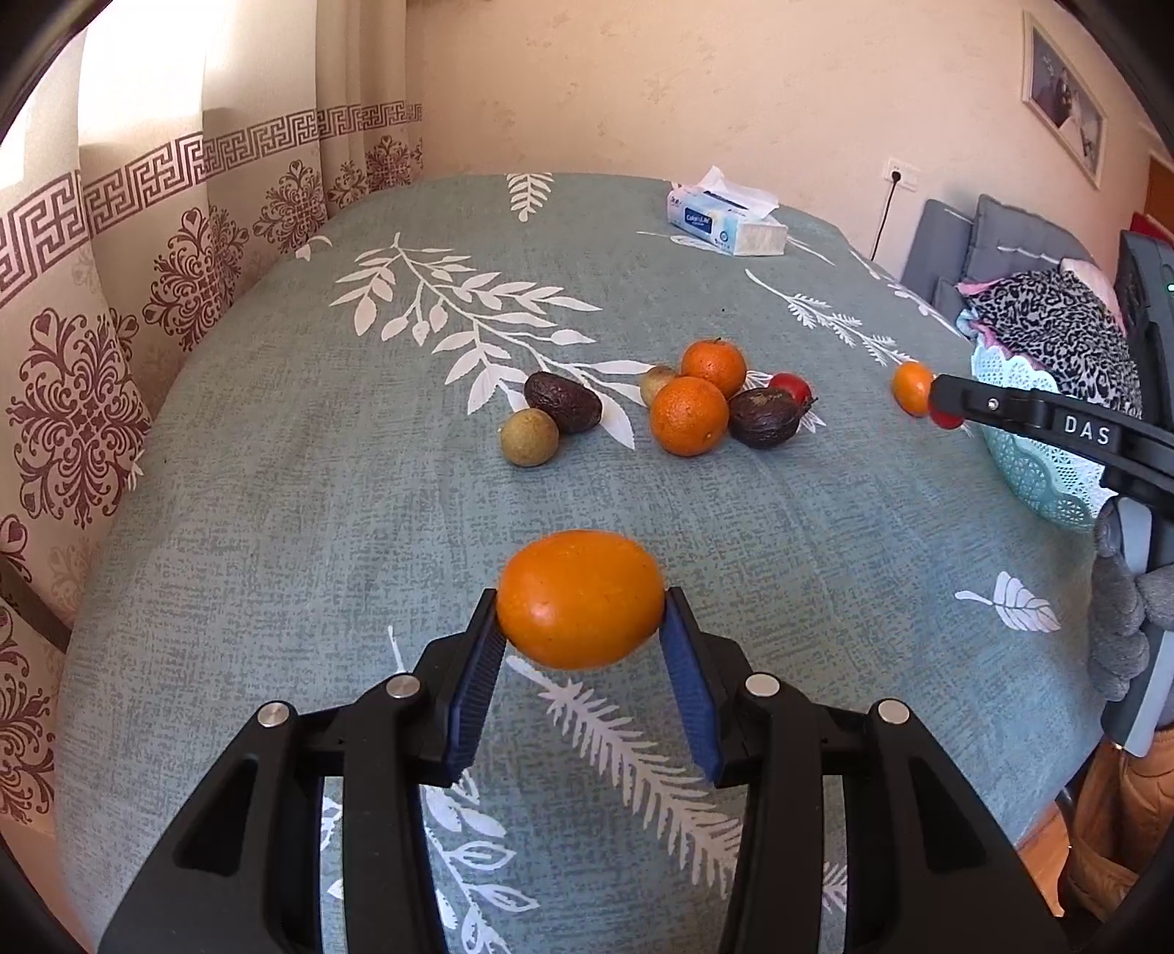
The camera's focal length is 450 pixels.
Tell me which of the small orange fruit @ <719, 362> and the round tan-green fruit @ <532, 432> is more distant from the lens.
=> the small orange fruit
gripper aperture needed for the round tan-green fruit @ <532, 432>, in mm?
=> about 26 millimeters
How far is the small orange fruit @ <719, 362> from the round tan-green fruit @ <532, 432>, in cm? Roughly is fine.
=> about 12 centimeters
